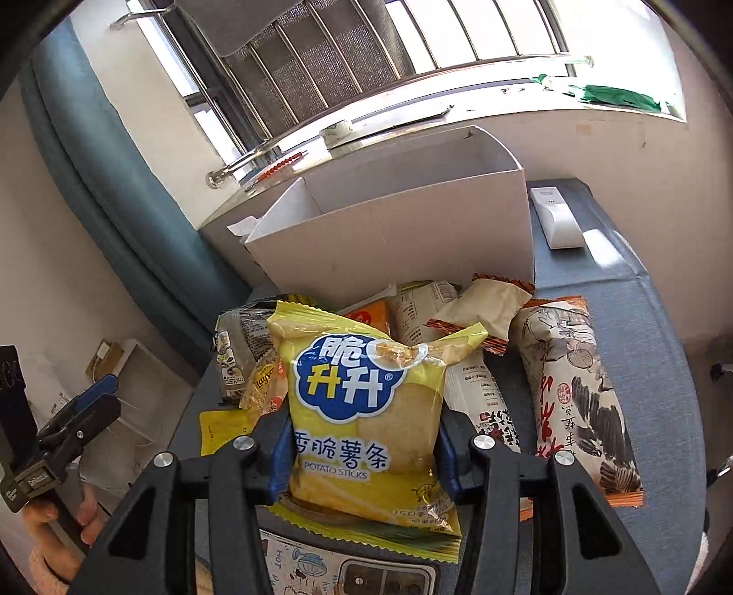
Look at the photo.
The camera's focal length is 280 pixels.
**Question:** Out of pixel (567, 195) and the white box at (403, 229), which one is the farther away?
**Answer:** pixel (567, 195)

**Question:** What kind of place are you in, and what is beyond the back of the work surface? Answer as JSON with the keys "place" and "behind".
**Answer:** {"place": "indoor room", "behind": "window with metal bars"}

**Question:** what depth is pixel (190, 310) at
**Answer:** approx. 0.690 meters

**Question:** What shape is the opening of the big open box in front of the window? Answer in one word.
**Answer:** Rectangular

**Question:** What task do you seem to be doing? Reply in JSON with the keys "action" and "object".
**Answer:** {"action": "gripping", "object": "bag of potato sticks"}

